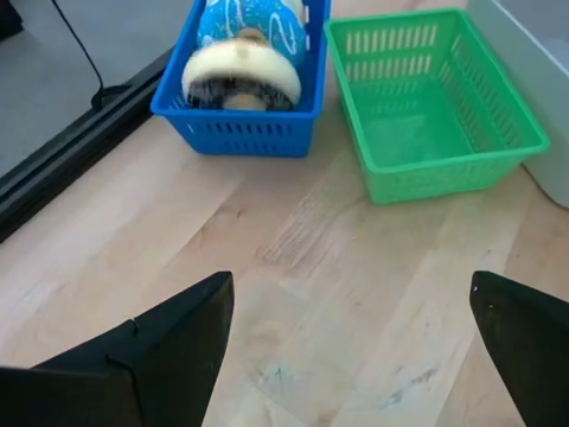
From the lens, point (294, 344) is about 22.4 centimeters away.
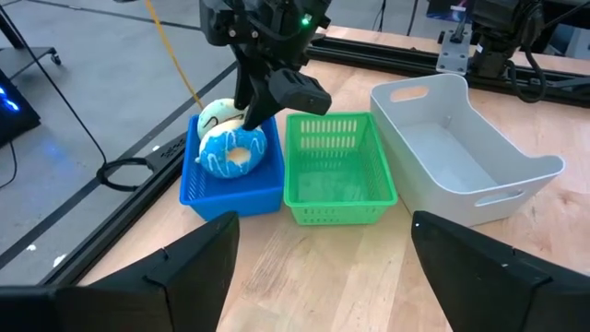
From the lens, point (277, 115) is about 49.3 centimeters away.
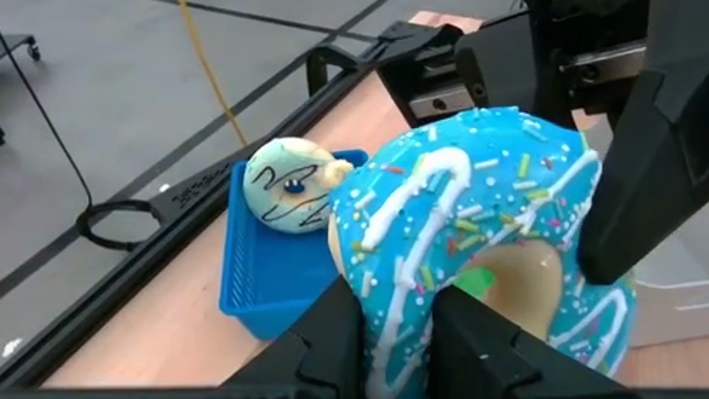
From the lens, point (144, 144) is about 194.3 centimeters away.
